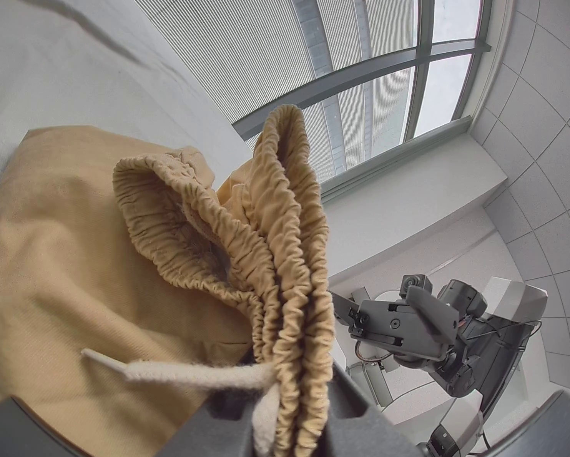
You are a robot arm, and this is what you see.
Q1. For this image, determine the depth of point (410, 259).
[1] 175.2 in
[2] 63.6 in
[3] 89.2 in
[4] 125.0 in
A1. [3]

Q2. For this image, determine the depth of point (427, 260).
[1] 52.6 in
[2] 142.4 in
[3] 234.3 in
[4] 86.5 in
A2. [4]

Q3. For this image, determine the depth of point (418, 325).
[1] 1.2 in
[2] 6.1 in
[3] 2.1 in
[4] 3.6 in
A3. [2]

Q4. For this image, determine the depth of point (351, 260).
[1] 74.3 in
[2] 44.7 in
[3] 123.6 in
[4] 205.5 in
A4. [1]

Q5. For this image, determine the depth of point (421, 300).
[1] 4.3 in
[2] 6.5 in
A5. [1]

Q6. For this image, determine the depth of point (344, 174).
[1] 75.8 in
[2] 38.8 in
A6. [1]

